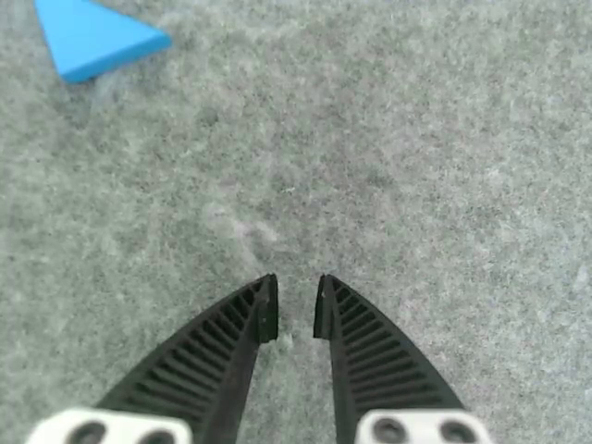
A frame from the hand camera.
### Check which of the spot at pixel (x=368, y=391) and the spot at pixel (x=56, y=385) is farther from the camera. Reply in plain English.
Measured from the camera, the farther of the spot at pixel (x=368, y=391) and the spot at pixel (x=56, y=385) is the spot at pixel (x=56, y=385).

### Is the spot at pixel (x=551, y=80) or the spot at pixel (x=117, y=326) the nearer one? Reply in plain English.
Of the spot at pixel (x=551, y=80) and the spot at pixel (x=117, y=326), the camera is closer to the spot at pixel (x=117, y=326).

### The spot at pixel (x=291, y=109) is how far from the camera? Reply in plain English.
The distance from the camera to the spot at pixel (x=291, y=109) is 158 mm.

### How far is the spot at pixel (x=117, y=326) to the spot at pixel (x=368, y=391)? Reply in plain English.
Taking depth into account, the spot at pixel (x=117, y=326) and the spot at pixel (x=368, y=391) are 86 mm apart.

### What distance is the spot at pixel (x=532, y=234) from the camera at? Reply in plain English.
The distance between the camera and the spot at pixel (x=532, y=234) comes out to 176 mm.

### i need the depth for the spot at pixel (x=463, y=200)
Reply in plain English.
The range from the camera to the spot at pixel (x=463, y=200) is 171 mm.

